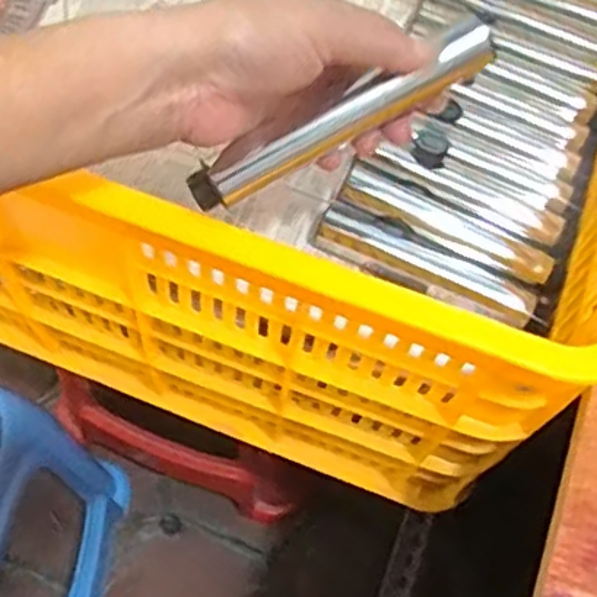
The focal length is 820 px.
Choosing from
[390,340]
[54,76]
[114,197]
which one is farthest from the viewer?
[390,340]

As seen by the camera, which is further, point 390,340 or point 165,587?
point 165,587

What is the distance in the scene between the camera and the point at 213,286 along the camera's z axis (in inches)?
17.73

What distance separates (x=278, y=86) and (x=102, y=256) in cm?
18.6

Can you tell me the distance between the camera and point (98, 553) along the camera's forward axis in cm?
87.8

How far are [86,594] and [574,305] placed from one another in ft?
2.023

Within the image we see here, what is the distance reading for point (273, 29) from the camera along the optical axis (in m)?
0.326

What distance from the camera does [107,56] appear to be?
316mm

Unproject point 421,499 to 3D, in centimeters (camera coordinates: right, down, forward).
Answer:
(9.3, 15.4, 63.2)

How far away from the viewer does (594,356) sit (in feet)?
1.233

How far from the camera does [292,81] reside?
13.50 inches

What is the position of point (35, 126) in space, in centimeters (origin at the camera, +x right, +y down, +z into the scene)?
(-10.1, -6.6, 31.3)

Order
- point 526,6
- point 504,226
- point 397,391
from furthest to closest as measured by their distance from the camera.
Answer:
point 526,6 → point 504,226 → point 397,391

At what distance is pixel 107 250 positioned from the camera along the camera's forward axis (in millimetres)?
472

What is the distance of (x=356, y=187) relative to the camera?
530mm

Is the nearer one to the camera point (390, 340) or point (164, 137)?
point (164, 137)

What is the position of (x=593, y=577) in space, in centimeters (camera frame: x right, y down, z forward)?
(13.9, 13.2, 39.4)

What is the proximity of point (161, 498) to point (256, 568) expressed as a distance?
0.487ft

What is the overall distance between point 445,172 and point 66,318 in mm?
279

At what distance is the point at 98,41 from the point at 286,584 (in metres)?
0.875

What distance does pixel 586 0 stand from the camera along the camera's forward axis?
62.3cm

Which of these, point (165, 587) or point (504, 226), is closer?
point (504, 226)

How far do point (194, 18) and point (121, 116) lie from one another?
48 millimetres
